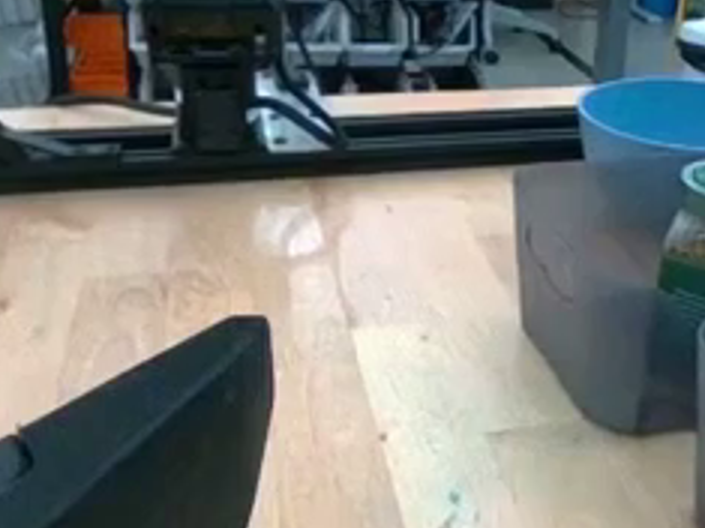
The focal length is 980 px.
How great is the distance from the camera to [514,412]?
0.452m

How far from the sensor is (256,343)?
0.105 metres

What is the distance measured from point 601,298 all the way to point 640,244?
0.544 feet

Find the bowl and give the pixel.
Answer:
[691, 133]

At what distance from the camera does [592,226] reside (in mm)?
537

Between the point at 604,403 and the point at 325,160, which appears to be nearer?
the point at 604,403

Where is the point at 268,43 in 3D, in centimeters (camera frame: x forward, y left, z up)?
(67.8, 5.7, 15.5)

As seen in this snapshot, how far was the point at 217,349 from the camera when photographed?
0.097 meters

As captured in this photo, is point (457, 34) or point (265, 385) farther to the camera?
point (457, 34)

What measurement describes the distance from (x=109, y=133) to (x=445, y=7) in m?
1.743

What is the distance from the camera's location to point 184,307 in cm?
54.2

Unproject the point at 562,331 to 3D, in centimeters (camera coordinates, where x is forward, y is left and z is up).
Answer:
(45.7, -10.1, -3.2)

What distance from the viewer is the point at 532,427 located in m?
0.440

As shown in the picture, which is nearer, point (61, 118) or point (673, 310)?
point (673, 310)

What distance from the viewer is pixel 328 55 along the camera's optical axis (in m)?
2.300

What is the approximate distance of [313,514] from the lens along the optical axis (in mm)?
396

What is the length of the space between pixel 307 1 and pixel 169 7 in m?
1.690

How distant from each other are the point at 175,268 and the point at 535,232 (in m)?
0.219
